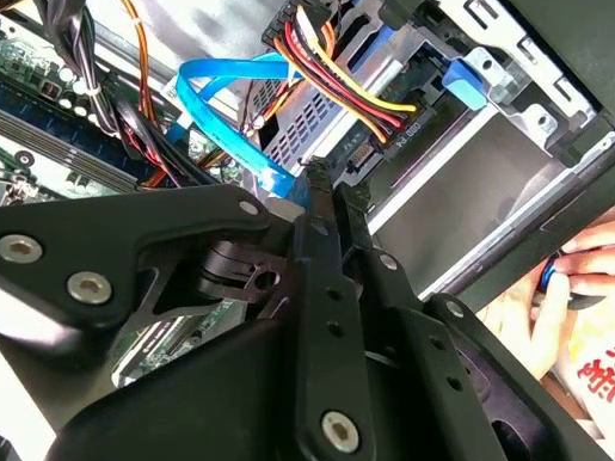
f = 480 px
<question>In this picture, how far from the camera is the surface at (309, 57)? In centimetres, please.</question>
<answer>16.6 centimetres.</answer>
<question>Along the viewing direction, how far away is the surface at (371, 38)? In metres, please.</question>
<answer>0.207 metres.</answer>
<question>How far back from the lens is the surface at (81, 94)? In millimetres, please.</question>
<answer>282 millimetres.</answer>
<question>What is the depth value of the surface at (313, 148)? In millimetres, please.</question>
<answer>192 millimetres.</answer>
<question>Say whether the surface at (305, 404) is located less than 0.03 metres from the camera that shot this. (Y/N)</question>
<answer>N.</answer>
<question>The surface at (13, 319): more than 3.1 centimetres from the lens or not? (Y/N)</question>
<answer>Y.</answer>
